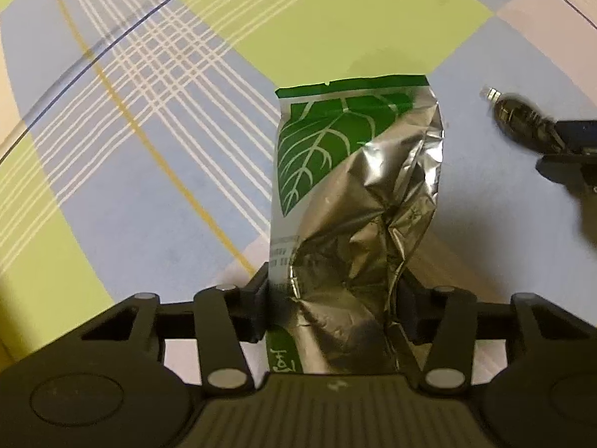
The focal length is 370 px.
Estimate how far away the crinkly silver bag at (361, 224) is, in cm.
12.8
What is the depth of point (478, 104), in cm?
20.1
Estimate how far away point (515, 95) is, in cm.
20.4
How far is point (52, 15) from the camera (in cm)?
21.8
